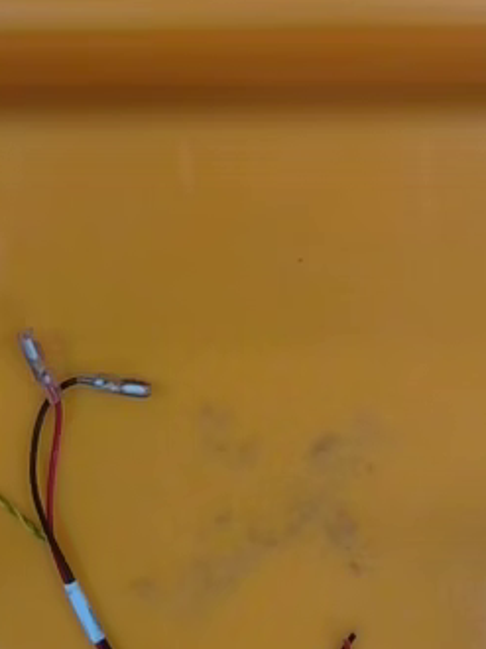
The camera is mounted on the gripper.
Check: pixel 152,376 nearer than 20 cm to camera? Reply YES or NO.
NO.

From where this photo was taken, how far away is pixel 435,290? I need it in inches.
Around 9.4 in.

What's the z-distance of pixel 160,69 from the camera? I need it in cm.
Around 20.0 cm.

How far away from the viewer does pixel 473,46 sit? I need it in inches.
Around 7.1 in.

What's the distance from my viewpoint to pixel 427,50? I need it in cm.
Around 18.2 cm.

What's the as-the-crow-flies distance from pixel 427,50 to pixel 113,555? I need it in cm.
Around 17.7 cm.

